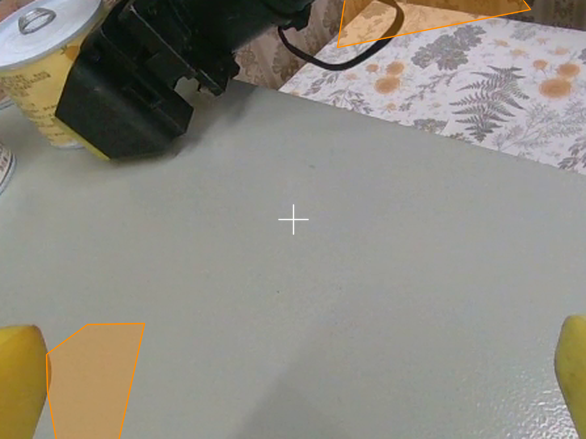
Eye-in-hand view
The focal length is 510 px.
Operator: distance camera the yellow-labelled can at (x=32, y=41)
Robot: About 27.0 cm.
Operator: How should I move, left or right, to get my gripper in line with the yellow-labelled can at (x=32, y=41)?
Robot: Left.
